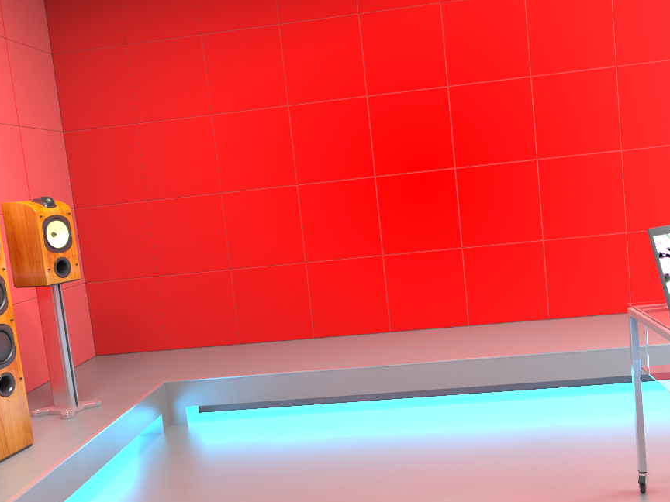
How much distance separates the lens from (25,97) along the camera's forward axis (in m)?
4.14

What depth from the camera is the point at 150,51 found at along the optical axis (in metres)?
4.42

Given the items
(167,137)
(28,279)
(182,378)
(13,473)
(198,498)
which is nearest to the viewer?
(13,473)

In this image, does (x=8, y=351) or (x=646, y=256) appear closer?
(x=8, y=351)

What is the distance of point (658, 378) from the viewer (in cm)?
221

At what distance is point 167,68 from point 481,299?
2473 mm

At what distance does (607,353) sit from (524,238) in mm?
1006

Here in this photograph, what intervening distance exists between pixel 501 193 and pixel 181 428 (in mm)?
2333

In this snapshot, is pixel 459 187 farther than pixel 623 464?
Yes

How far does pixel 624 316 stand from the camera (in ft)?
13.6

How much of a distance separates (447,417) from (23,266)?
86.1 inches

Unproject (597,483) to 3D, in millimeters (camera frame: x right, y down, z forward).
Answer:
(989, 875, 2556)

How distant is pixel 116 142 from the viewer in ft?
14.8

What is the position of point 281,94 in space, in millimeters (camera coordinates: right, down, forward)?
(-333, -985, 4338)

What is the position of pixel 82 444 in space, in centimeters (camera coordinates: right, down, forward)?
(-105, 81, 289)

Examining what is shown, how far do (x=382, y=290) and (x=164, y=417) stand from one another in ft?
5.04

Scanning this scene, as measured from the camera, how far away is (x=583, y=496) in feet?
8.10

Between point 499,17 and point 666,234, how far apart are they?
240cm

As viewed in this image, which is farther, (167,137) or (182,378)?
(167,137)

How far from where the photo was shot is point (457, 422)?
11.0 feet

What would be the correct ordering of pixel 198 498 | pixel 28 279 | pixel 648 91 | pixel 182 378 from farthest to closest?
pixel 648 91 → pixel 182 378 → pixel 28 279 → pixel 198 498

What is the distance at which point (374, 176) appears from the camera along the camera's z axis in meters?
4.32

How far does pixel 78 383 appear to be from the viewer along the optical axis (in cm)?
397
